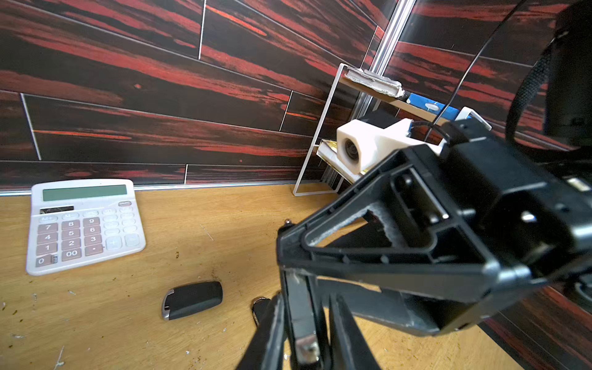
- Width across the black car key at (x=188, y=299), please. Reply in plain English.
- My estimate is 4.0 centimeters.
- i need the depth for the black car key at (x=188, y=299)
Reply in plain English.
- 28.7 centimeters or so.
